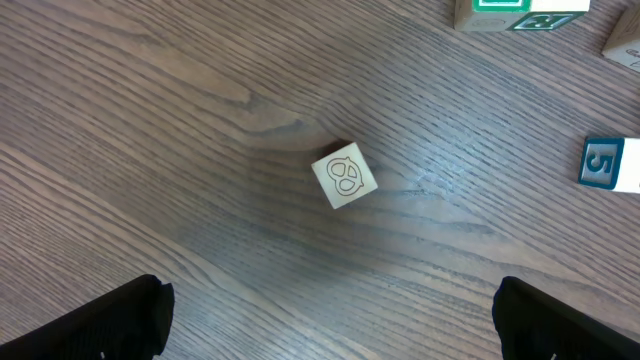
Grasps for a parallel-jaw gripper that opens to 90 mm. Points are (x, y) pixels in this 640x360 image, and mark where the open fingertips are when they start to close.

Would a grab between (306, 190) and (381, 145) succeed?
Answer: Yes

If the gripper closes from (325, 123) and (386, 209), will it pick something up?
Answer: Yes

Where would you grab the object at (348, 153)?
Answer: [[310, 190], [380, 154]]

